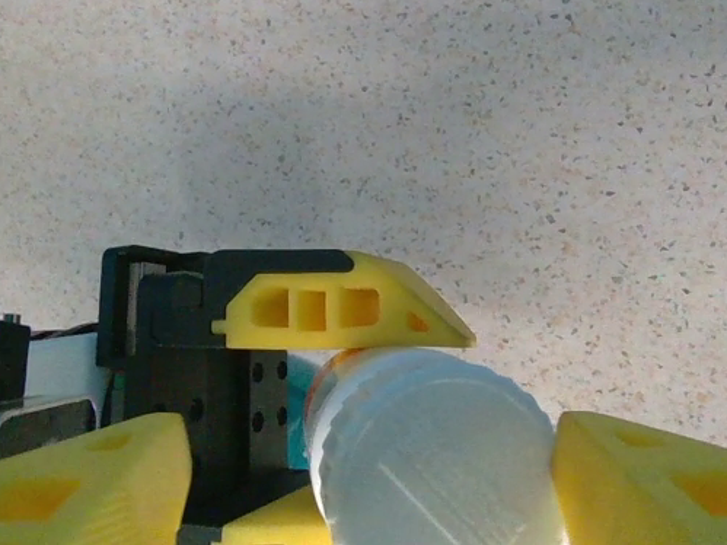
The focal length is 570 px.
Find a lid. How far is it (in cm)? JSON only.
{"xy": [439, 487], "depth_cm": 9.0}
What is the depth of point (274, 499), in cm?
16.3
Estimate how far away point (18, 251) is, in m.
0.425
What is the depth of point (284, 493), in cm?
16.8
